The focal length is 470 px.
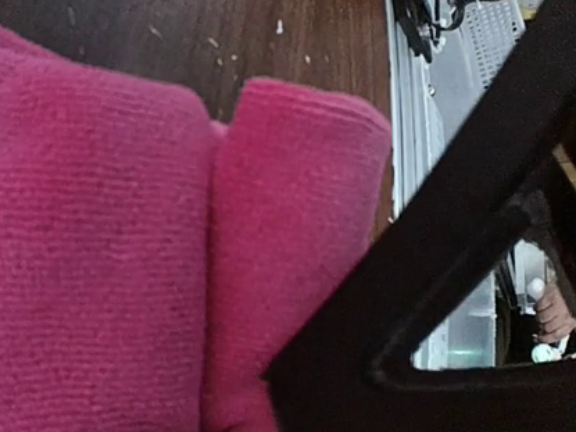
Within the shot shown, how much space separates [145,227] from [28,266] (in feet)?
0.060

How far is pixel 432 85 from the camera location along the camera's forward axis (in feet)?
1.204

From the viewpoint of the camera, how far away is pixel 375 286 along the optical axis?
0.064m

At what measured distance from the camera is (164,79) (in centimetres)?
10.0

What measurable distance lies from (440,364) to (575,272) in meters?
0.271

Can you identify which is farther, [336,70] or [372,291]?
[336,70]

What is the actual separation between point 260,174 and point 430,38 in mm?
366

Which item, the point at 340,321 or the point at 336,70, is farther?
the point at 336,70

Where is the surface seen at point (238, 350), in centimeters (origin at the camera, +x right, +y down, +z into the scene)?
(-0.8, 2.2, 7.5)

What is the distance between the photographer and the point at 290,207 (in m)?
0.073

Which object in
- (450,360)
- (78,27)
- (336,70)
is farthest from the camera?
(450,360)

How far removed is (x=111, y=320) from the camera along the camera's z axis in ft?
0.200

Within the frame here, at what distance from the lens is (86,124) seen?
2.34 inches

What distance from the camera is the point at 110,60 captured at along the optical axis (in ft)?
0.284

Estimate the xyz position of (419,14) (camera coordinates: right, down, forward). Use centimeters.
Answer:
(10.8, -16.3, 34.7)

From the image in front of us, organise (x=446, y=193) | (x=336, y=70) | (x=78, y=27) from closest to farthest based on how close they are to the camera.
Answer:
(x=446, y=193), (x=78, y=27), (x=336, y=70)

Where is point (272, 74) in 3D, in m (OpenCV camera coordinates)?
(-0.005, -0.045, 0.144)

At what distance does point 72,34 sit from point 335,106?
2.03 inches

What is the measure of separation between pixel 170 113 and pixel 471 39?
29.60 inches

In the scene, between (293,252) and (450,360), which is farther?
(450,360)

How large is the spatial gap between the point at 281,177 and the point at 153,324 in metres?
0.030

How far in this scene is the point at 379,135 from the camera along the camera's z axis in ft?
0.259

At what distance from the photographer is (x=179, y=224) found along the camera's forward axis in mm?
70
